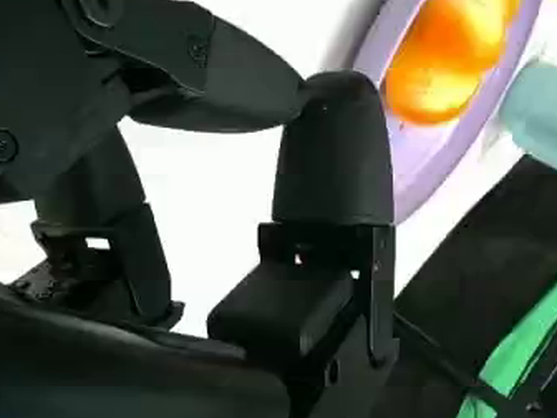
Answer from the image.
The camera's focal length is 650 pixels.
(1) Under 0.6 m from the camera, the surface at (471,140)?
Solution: yes
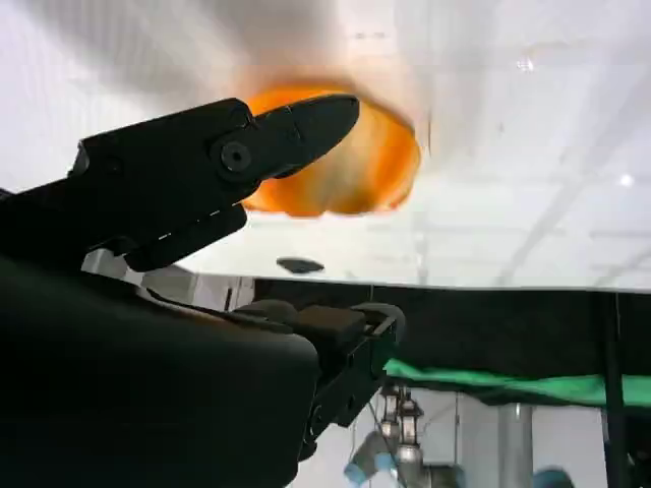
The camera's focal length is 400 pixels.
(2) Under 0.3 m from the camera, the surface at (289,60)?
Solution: yes
